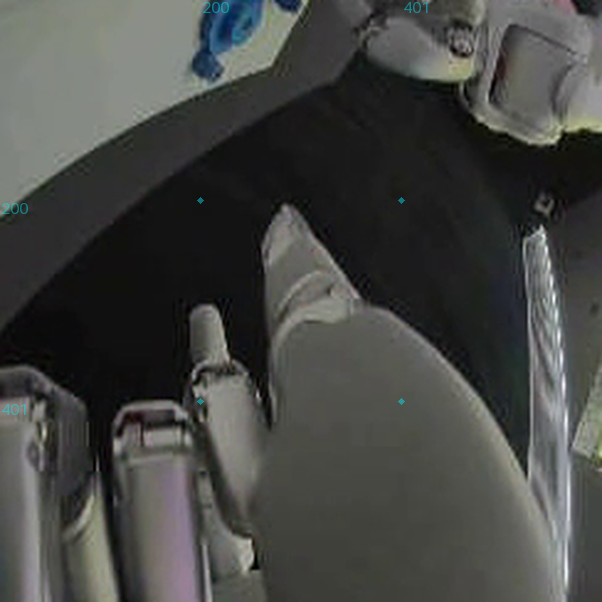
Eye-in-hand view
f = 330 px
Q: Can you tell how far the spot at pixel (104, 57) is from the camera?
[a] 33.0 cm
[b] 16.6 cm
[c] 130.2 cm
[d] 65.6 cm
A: b
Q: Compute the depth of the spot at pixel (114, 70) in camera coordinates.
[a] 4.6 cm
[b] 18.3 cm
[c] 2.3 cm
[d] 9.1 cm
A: b
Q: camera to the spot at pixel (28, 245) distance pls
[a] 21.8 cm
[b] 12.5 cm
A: a
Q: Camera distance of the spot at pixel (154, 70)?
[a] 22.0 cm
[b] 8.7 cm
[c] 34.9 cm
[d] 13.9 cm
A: a
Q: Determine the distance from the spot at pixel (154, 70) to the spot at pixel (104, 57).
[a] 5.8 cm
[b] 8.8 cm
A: a
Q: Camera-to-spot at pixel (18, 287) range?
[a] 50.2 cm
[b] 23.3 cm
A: b
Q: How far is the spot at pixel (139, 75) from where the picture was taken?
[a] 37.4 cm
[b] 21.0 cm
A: b
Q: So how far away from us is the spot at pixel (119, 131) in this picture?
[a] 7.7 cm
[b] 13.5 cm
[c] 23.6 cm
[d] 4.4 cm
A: c
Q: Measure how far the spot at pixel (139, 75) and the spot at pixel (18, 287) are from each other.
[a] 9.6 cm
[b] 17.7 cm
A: b
